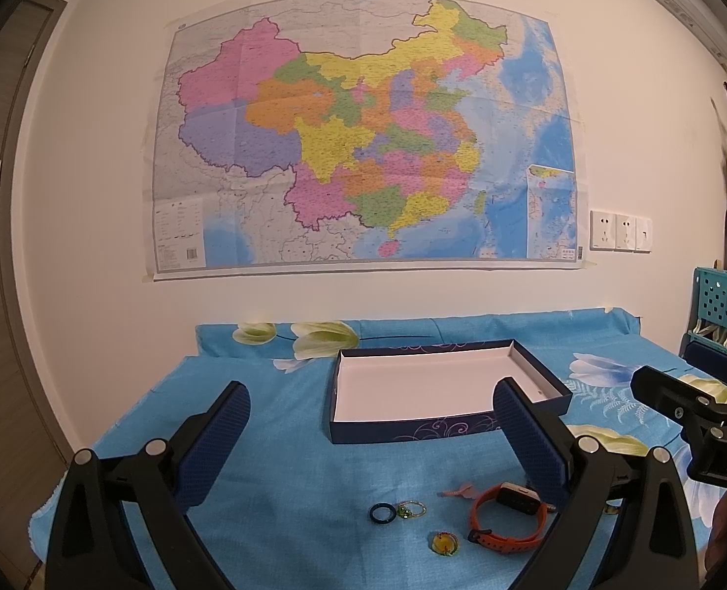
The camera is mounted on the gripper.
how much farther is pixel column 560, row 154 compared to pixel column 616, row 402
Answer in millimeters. 190 millimetres
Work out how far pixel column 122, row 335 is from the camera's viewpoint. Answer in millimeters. 581 millimetres
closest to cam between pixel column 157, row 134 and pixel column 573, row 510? pixel column 573, row 510
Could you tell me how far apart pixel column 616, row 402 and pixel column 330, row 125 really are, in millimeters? 642 millimetres
